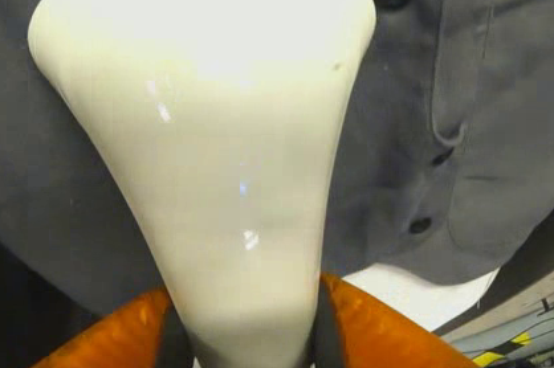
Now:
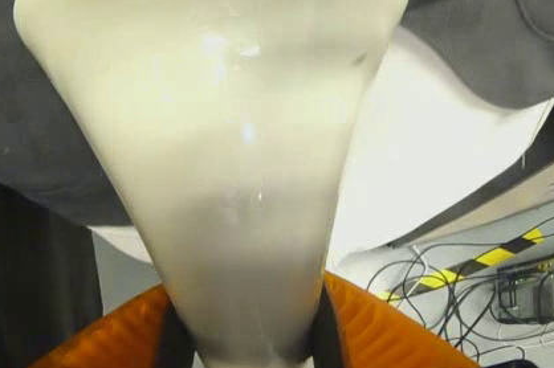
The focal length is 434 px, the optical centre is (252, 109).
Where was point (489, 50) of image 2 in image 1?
[436, 264]
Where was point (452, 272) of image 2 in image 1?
out of view
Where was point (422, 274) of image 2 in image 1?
out of view
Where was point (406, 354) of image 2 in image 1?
on the gripper
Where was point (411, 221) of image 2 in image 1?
hidden
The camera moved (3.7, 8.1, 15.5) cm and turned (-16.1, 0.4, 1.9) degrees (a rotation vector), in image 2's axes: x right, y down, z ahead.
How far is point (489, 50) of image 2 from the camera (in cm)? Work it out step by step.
Match in image 1: (436, 264)
Lens distortion: too large to triangulate
Depth by eye ≈ 18.8 cm
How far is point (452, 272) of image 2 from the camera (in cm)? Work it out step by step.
Match in image 1: out of view, so can't triangulate
Depth by eye ≈ 107.4 cm
